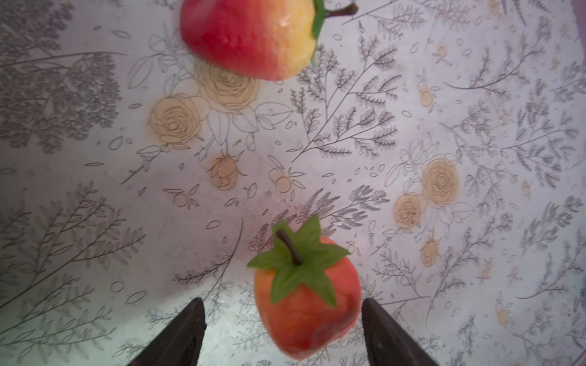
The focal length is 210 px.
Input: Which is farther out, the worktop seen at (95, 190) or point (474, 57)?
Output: My answer is point (474, 57).
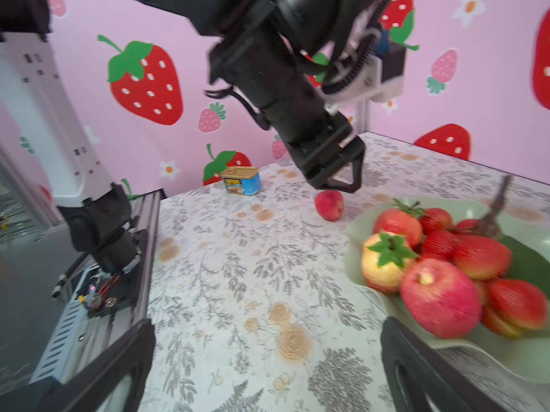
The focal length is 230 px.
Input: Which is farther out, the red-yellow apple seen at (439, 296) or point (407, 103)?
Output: My answer is point (407, 103).
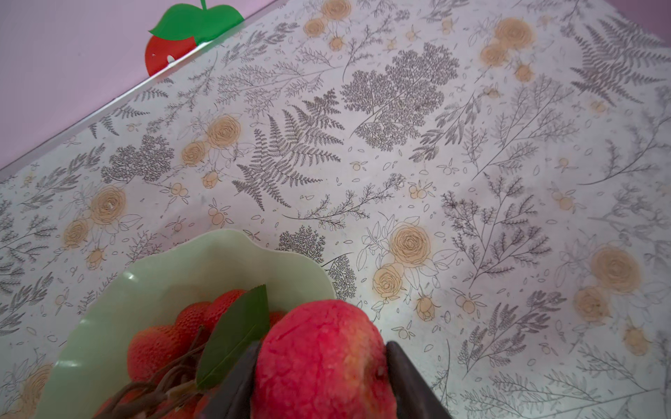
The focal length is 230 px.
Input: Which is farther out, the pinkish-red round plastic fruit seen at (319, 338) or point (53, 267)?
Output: My answer is point (53, 267).
